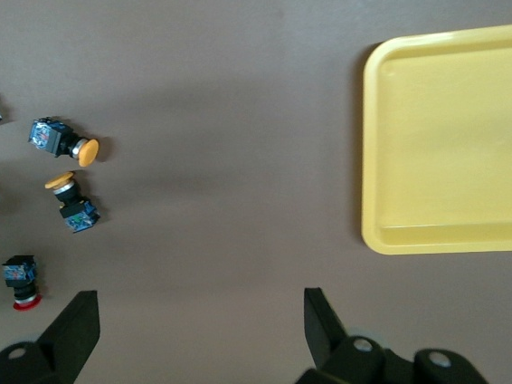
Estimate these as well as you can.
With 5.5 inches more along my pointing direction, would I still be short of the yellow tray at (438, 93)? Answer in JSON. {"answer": true}
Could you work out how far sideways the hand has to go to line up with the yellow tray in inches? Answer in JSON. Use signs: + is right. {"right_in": 10.4}
